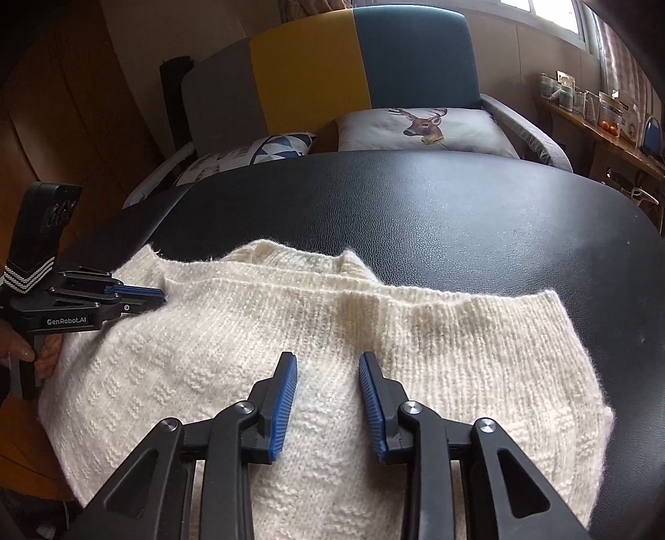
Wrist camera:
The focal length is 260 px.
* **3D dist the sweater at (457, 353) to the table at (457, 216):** 0.153m
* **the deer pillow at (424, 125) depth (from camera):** 0.530m
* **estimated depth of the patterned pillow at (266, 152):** 0.660m
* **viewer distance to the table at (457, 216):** 0.212m
